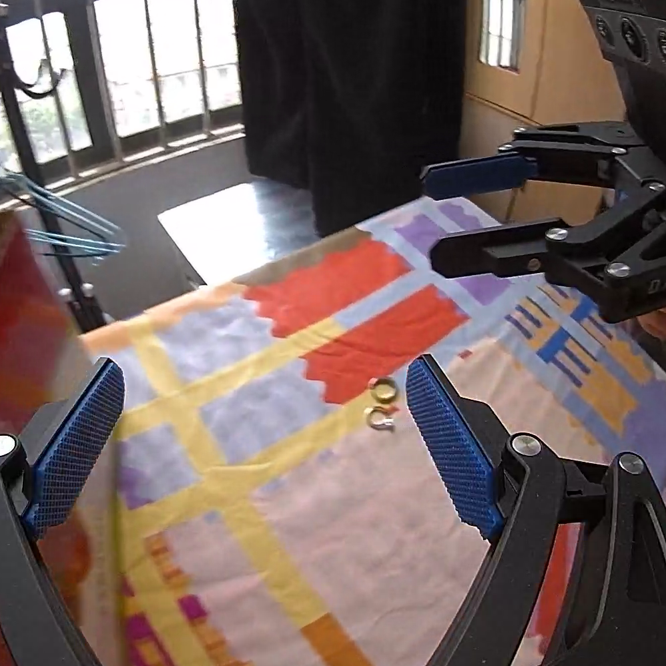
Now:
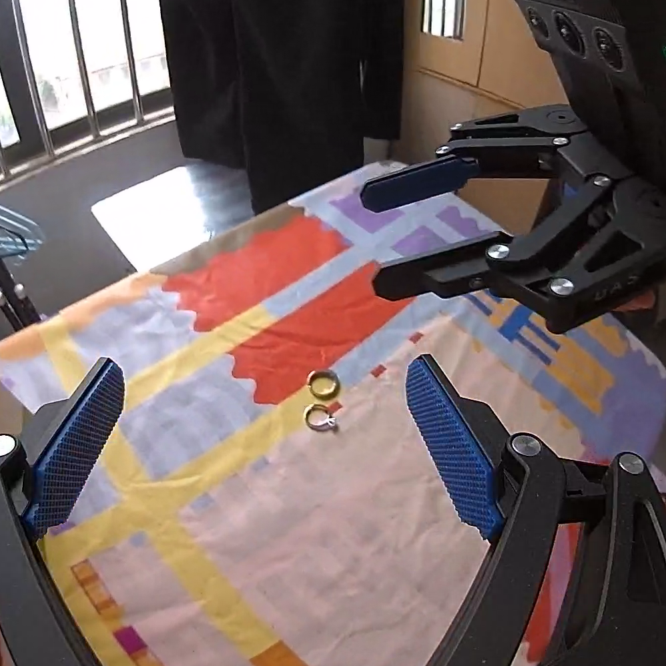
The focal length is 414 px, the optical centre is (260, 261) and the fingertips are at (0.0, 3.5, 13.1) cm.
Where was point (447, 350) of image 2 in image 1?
[490, 367]
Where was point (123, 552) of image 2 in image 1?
[197, 527]
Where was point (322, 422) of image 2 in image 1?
[380, 422]
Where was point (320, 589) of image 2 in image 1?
[368, 567]
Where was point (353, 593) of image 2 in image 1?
[395, 574]
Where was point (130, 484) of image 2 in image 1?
[208, 467]
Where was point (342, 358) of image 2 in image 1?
[401, 368]
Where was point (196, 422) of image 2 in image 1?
[271, 415]
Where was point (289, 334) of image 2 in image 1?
[355, 344]
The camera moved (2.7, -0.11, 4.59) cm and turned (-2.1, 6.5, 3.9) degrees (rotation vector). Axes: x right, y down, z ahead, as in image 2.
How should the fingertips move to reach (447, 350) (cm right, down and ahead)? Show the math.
In image 1: (490, 367)
Lens distortion: too large to triangulate
Depth ≈ 32.7 cm
Right of the camera ≈ 16.2 cm
Down from the camera ≈ 7.7 cm
Offset = (right, down, depth) − fingertips = (16.2, 7.7, 32.7) − (0.0, 3.5, 13.1) = (16.2, 4.2, 19.6) cm
Between the fingers? no
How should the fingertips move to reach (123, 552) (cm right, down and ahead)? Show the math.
In image 1: (197, 527)
Lens distortion: too large to triangulate
Depth ≈ 21.3 cm
Right of the camera ≈ -9.1 cm
Down from the camera ≈ 19.3 cm
Offset = (right, down, depth) − fingertips = (-9.1, 19.3, 21.3) − (0.0, 3.5, 13.1) = (-9.1, 15.8, 8.2) cm
Between the fingers? no
